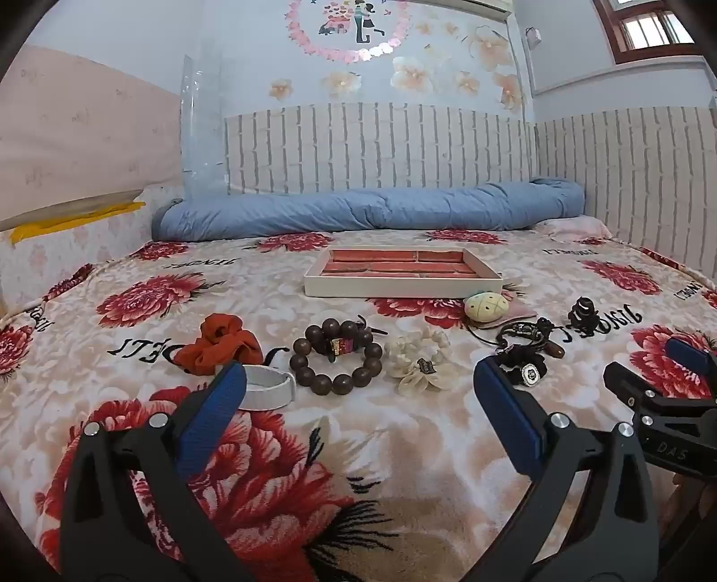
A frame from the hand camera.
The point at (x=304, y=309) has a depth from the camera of 412 millimetres.
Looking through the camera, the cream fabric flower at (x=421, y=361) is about 256 millimetres away.
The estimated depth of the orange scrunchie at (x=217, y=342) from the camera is 278 millimetres.
